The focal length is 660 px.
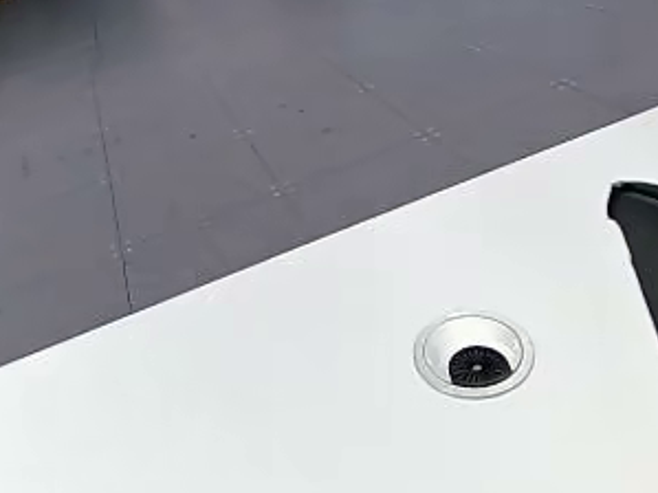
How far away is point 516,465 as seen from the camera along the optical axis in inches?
12.16

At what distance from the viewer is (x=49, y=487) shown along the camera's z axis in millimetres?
362

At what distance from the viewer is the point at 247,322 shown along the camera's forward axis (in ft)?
1.43

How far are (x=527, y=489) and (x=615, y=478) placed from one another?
37 millimetres

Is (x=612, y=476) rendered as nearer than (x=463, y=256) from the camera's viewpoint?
Yes

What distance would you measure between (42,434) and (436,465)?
228mm

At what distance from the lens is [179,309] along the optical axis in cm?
46.4

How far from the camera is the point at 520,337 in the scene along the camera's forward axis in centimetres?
37.1

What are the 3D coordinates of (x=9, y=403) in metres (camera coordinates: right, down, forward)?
(-0.196, 0.096, 0.424)

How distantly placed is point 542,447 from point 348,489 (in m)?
0.09

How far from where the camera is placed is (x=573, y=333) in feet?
1.20

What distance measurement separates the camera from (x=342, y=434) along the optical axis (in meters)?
0.34

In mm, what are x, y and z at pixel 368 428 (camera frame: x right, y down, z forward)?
(20, 91, 345)

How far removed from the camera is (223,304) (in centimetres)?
45.7

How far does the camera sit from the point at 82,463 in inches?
14.63

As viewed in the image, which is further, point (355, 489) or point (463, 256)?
point (463, 256)

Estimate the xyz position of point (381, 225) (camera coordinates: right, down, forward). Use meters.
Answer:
(0.039, -0.016, 0.491)

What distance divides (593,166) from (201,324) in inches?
12.12

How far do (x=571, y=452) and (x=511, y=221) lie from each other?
19.1 cm

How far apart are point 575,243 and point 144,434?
0.29 meters
